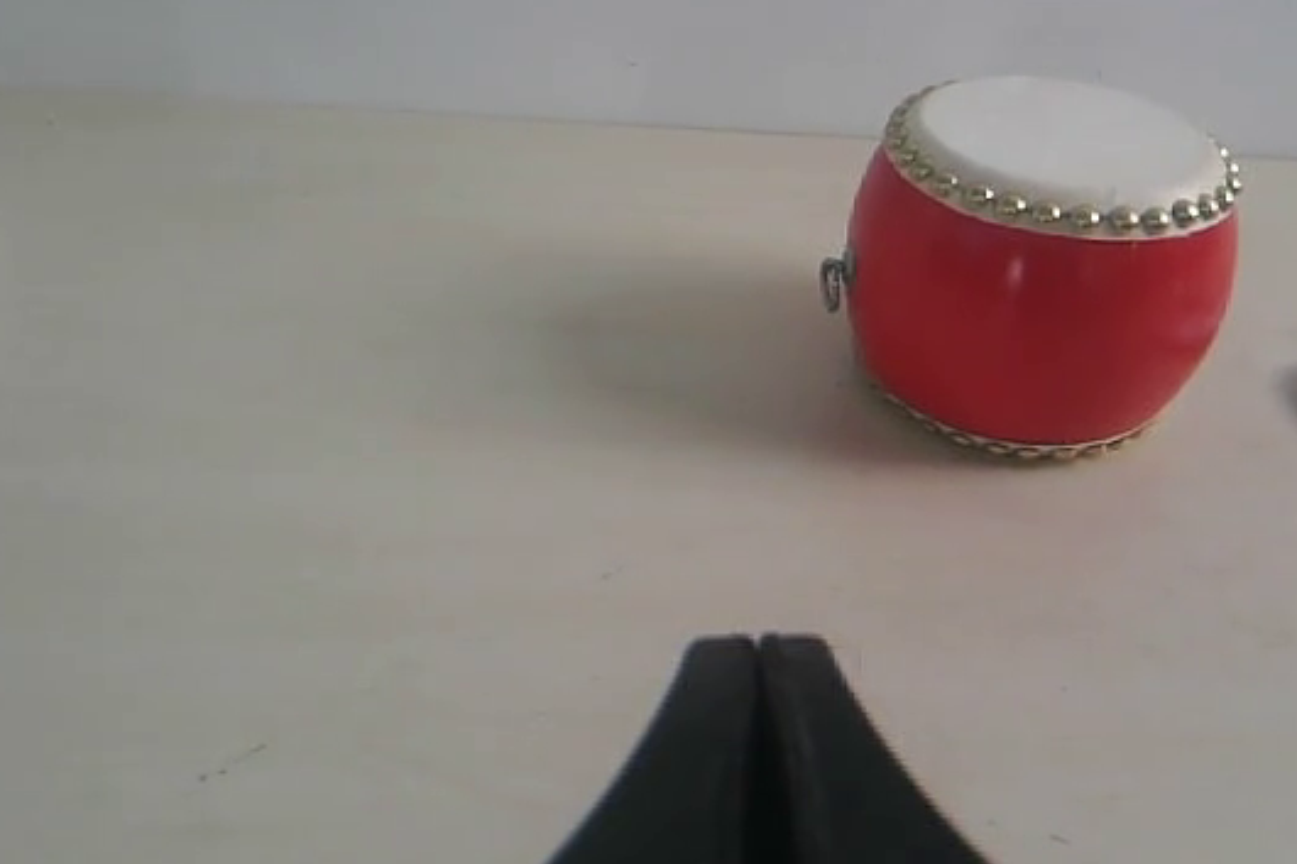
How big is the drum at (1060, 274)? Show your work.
Physical size ~ 13.4 cm
Endpoints: (860, 185), (1211, 342)
Size in pixels = sqrt((1211 - 860)**2 + (342 - 185)**2) = 385 px
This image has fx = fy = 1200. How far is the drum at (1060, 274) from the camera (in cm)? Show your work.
Depth = focal length * physical size / size in pixels = 1200 * 13.4 / 385 = 41.8 cm
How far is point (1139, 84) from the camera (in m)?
0.664
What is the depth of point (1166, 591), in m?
0.388
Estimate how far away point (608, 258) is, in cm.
54.1
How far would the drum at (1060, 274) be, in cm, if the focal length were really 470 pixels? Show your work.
Depth = focal length * physical size / size in pixels = 470 * 13.4 / 385 = 16.4 cm
